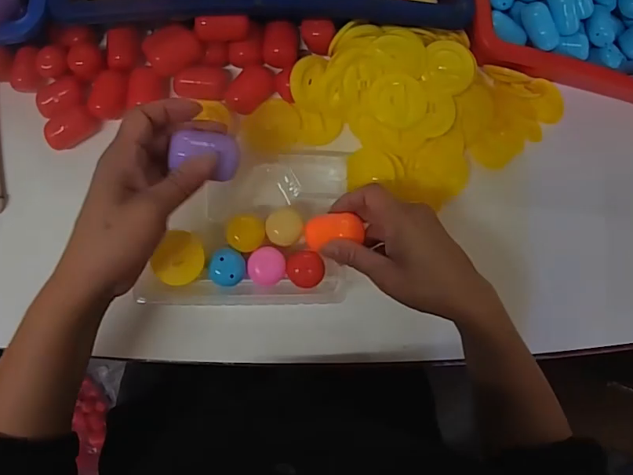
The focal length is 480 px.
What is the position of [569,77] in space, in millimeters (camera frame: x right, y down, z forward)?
(263, -162, 426)

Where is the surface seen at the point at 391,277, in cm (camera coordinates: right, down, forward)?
(5.2, 2.7, 33.1)

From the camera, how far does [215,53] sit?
15.80 inches

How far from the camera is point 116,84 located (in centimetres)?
38.8

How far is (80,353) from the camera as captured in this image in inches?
10.82

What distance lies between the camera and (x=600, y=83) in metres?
0.437

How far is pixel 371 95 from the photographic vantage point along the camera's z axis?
400 mm

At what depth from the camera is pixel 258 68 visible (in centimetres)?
41.0

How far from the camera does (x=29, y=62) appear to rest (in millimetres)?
360

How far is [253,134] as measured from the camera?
42.6cm

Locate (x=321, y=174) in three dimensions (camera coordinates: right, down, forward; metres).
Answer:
(0.005, -0.056, 0.433)

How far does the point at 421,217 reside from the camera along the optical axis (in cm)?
33.3
